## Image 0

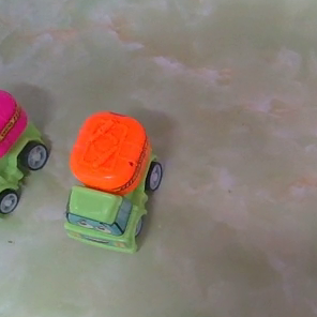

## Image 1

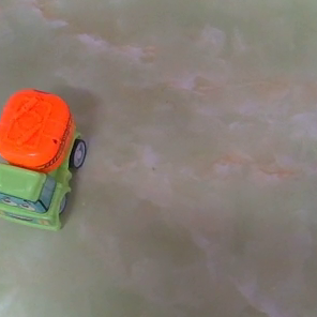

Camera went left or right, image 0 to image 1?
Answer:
right
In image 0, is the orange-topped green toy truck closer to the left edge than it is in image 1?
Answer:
no
